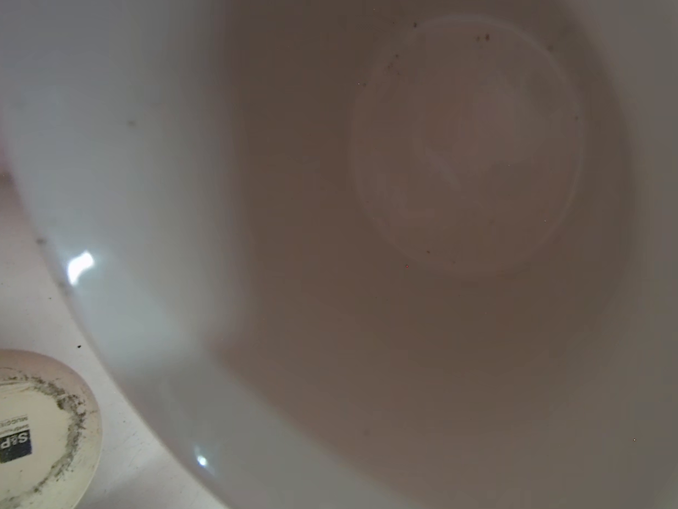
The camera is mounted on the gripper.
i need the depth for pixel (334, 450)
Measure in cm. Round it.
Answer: 7 centimeters
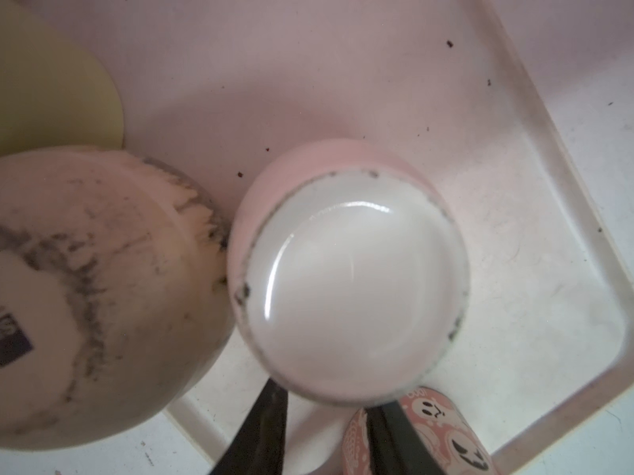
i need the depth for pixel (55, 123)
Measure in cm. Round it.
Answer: 10 centimeters
